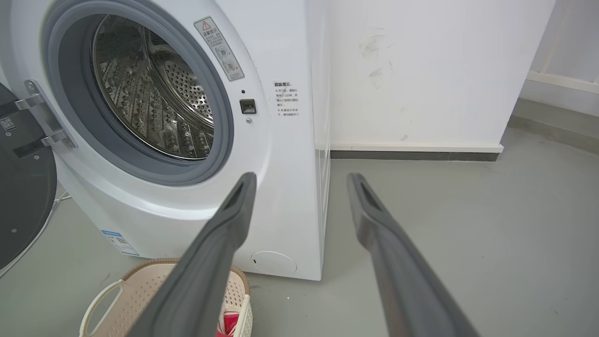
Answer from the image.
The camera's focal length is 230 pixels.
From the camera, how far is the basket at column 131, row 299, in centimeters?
It's roughly 49.8 cm from the lens.
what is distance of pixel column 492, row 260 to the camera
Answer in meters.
That's 0.592 m.
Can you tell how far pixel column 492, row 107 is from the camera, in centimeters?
I'd estimate 80.0 cm.
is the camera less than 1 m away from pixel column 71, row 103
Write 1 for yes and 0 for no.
1
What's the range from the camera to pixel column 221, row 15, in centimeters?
The camera is 27.4 cm from pixel column 221, row 15.
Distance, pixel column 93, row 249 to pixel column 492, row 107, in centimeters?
That's roughly 145.8 cm.
